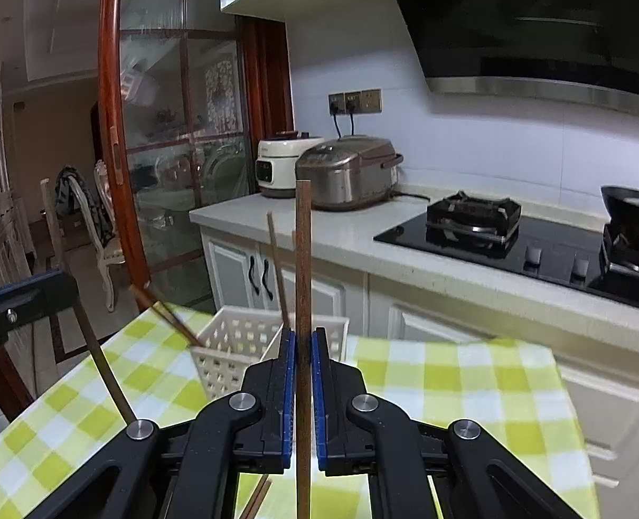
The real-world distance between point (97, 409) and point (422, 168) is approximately 1.173 meters.
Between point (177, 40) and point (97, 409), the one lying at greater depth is point (177, 40).
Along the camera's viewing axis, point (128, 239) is 1.101 meters out.
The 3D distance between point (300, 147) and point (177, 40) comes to 0.744 meters.
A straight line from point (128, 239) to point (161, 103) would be 0.570 meters long.
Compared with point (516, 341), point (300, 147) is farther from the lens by 0.658 meters.
